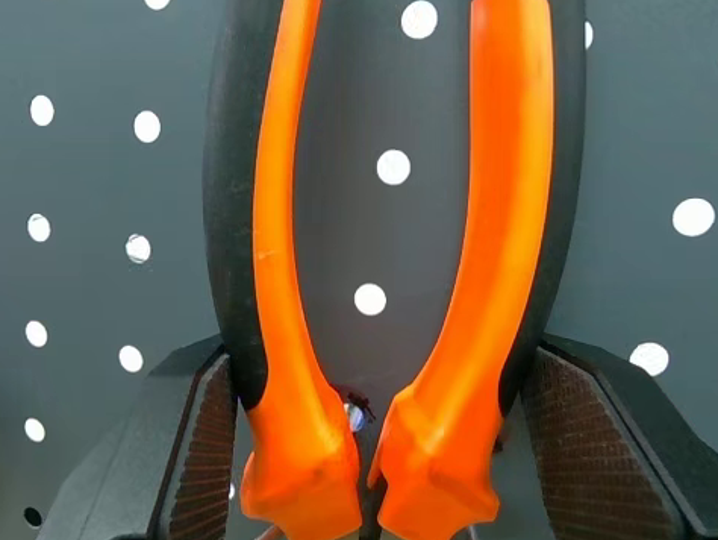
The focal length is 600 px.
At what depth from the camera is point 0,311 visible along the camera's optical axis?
4.94 inches

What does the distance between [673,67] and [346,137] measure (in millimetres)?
51

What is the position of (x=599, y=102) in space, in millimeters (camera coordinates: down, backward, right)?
(-26, -97, 37)

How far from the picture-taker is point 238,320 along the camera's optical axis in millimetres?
83

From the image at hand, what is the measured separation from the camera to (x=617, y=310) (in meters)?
0.102

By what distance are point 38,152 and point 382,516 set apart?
95mm

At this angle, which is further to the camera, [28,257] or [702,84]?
[28,257]

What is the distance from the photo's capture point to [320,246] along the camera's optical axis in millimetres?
109

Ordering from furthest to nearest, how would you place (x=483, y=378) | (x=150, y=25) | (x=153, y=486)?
(x=150, y=25), (x=483, y=378), (x=153, y=486)

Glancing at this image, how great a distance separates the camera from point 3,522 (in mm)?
137

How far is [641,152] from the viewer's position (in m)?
0.097

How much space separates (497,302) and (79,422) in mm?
95

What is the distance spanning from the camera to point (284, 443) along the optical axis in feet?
0.283

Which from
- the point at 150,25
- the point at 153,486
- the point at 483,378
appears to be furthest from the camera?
the point at 150,25

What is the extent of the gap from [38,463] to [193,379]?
8.1cm

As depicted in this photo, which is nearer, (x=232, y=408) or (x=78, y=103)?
(x=232, y=408)

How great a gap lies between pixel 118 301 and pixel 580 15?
0.311 ft

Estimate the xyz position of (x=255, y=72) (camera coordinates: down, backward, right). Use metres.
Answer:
(-0.025, -0.076, -0.013)

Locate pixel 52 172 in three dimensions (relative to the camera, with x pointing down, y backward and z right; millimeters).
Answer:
(-20, -117, -62)

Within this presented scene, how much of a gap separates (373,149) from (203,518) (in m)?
0.065

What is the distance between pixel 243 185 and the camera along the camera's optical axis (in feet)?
0.257

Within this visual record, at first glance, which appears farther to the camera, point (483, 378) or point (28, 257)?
point (28, 257)

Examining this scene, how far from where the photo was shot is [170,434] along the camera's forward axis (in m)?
0.067
